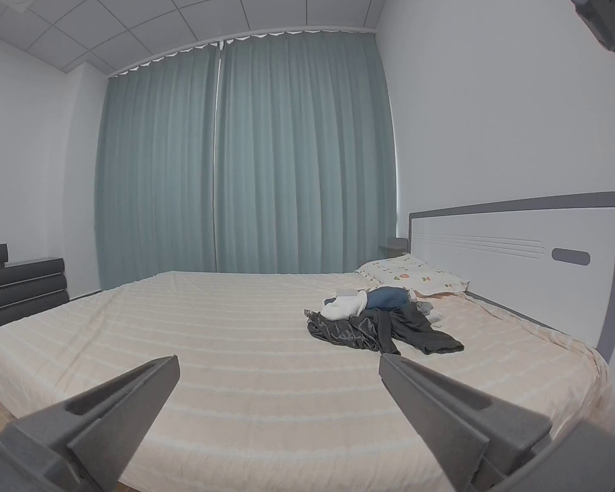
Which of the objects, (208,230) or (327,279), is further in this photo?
(208,230)

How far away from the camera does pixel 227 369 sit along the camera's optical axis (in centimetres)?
46.6

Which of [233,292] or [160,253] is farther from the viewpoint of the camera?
[160,253]

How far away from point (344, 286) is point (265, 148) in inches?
56.42

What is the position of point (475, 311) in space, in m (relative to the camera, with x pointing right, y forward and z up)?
(0.731, 0.804, -0.272)

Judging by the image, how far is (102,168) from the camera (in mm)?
1838

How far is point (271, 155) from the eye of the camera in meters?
1.913

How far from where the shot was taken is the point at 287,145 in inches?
75.21

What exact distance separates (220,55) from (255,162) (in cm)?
137.4

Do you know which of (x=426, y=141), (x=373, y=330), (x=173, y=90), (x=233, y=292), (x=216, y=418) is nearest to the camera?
(x=216, y=418)

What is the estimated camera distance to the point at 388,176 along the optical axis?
1971 millimetres

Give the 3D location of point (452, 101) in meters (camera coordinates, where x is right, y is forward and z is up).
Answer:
(0.847, 1.007, 0.814)

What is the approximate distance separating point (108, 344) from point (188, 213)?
1.687 metres

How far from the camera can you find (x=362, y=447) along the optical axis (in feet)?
0.884

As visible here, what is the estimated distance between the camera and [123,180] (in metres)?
1.869

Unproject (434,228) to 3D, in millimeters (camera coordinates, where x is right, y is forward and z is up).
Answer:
(815, 1313, 113)

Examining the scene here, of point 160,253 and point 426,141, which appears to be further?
point 160,253

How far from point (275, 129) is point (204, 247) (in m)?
1.312

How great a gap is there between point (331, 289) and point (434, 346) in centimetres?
70.5

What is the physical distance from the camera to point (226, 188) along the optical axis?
1925 mm

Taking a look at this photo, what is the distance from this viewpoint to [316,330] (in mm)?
669

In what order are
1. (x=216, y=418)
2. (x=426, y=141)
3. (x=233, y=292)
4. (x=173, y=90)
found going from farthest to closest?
(x=173, y=90)
(x=426, y=141)
(x=233, y=292)
(x=216, y=418)

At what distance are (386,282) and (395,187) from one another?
118.3 cm
